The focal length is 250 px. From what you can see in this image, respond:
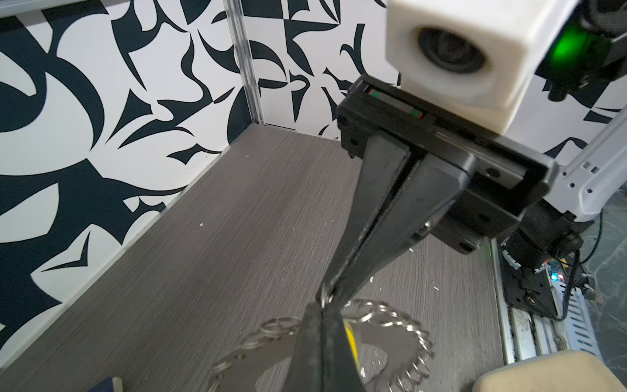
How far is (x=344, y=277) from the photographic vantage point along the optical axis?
10.9cm

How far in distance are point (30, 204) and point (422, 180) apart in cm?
59.4

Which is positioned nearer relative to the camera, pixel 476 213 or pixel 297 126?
pixel 476 213

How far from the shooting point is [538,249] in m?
0.408

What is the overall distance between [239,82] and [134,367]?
704 mm

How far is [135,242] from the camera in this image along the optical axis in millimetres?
554

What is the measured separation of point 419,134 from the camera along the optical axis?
4.38 inches

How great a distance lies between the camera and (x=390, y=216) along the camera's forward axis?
10.6 centimetres

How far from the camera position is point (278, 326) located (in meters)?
0.106

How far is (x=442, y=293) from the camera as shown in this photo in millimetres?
442

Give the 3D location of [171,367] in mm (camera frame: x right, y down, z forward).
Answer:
(-214, 240, 399)

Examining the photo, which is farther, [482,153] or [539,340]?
[539,340]

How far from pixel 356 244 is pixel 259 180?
0.579 m

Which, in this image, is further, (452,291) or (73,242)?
(73,242)

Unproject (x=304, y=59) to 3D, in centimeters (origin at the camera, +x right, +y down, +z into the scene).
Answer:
(-2.6, -37.5, 70.1)

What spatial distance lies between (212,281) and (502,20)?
0.526 meters

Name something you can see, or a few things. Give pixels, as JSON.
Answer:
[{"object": "keyring", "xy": [382, 345]}, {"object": "tag", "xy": [352, 339]}]

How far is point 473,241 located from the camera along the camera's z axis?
135mm
